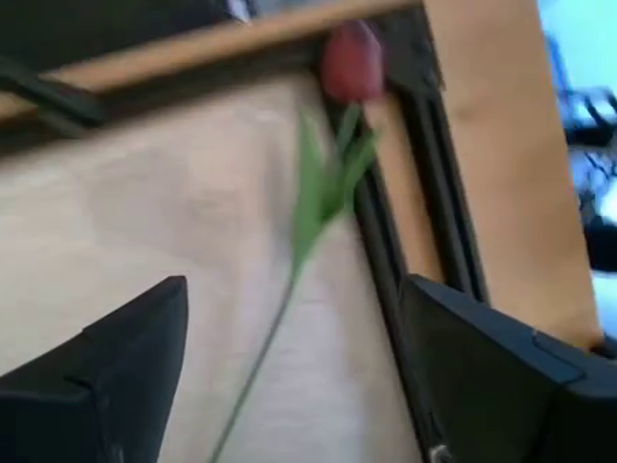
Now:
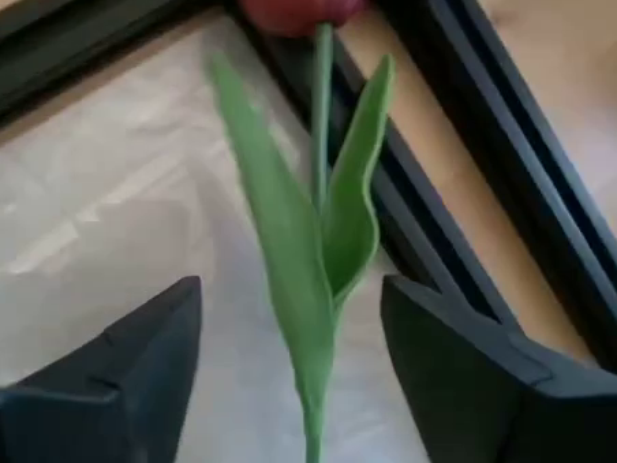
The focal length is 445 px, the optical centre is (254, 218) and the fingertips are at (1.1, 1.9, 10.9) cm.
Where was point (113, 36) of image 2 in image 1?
[247, 76]
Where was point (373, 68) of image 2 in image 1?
[377, 125]
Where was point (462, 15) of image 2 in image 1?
[433, 112]
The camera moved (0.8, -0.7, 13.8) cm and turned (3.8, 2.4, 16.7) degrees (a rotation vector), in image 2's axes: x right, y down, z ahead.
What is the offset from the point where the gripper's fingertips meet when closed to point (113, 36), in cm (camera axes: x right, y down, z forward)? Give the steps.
Match in image 1: (247, 76)
Lens distortion: small
Corrected for the turn = (247, 76) rotated by (-3.8, -2.4, -16.7) degrees = (193, 118)
Parallax in y = 118 - 36 = 82 px
Pixels from centre = 118 - 218 = -100 px
Depth = (focal length × move down - pixels from centre × move ahead) / parallax = (445 × (-0.7) - (-100) × 13.8) / 82 = (-311.5 - (-1380)) / 82 = 1068.5 / 82 = 13.0 cm
Right of the camera = (x - centre x) × depth / focal length = (113 - 254) × 13.0 / 445 = -4.1 cm
Down from the camera = (y - centre y) × depth / focal length = (36 - 218) × 13.0 / 445 = -5.3 cm
Offset = (right, down, depth) - fingertips = (-4.1, -5.3, 13.0) - (1.1, 1.9, 10.9) = (-5.2, -7.2, 2.1) cm
Between the fingers? no
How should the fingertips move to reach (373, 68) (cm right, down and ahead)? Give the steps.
Match in image 1: (377, 125)
Lens distortion: small
Corrected for the turn = (377, 125) rotated by (-3.8, -2.4, -16.7) degrees = (329, 128)
Parallax in y = 128 - 68 = 60 px
Pixels from centre = 128 - 218 = -90 px
Depth = (focal length × move down - pixels from centre × move ahead) / parallax = (445 × (-0.7) - (-90) × 13.8) / 60 = (-311.5 - (-1242)) / 60 = 930.5 / 60 = 15.5 cm
Right of the camera = (x - centre x) × depth / focal length = (373 - 254) × 15.5 / 445 = 4.1 cm
Down from the camera = (y - centre y) × depth / focal length = (68 - 218) × 15.5 / 445 = -5.2 cm
Offset = (right, down, depth) - fingertips = (4.1, -5.2, 15.5) - (1.1, 1.9, 10.9) = (3.0, -7.1, 4.6) cm
Between the fingers? no
